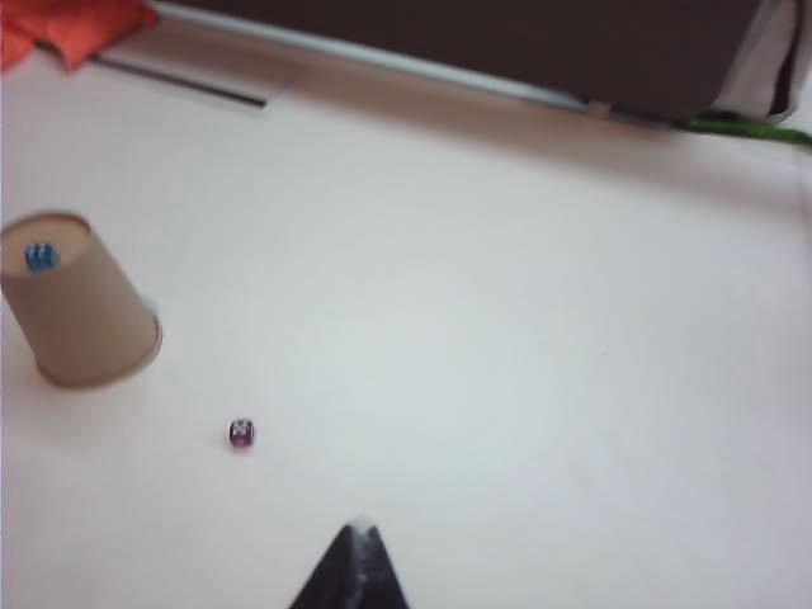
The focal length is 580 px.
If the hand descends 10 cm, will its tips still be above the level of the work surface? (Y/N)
Y
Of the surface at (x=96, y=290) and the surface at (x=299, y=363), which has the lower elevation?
The surface at (x=299, y=363) is lower.
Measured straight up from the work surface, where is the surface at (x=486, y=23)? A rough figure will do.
It's 8 cm up.
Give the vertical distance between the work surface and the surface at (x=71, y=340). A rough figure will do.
Its height is 4 cm.
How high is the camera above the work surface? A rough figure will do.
It's 32 cm up.
